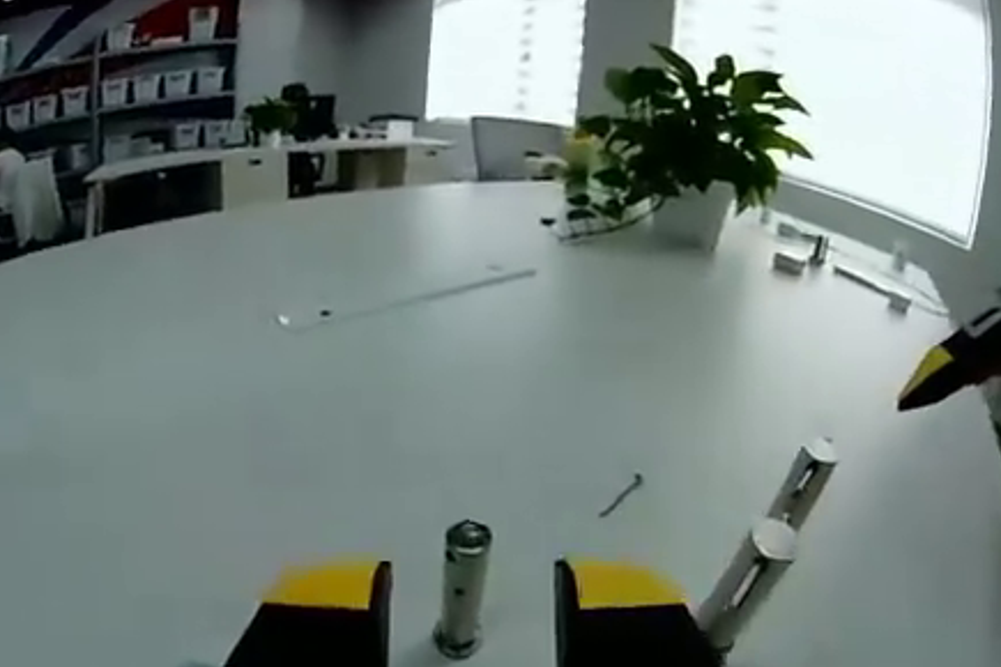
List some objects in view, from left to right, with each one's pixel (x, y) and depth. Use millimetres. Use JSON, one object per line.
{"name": "white storage bin", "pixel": [113, 93], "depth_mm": 3341}
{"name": "white storage bin", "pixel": [116, 148], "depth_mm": 3529}
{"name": "white storage bin", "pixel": [143, 88], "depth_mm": 3526}
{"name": "white storage bin", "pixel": [178, 81], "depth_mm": 3728}
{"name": "white storage bin", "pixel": [185, 134], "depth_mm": 4008}
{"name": "white storage bin", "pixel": [203, 21], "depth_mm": 3617}
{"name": "white storage bin", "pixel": [208, 79], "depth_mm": 3933}
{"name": "white desk", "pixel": [251, 175], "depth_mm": 2484}
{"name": "green potted plant", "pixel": [270, 118], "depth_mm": 2826}
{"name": "silver metal cylinder", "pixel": [468, 546], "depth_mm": 130}
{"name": "office chair", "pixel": [502, 146], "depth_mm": 1611}
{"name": "green potted plant", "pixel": [684, 146], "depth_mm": 698}
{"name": "silver metal cylinder", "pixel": [765, 553], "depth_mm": 122}
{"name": "silver metal cylinder", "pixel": [813, 465], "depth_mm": 164}

